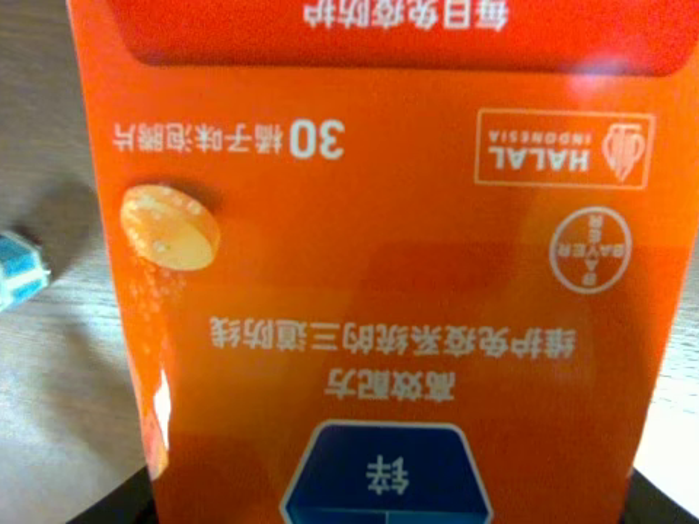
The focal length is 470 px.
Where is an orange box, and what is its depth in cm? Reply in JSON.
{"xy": [402, 187], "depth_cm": 4.8}
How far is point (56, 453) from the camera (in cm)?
33.9
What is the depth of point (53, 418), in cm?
32.9
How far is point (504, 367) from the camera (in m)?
0.052
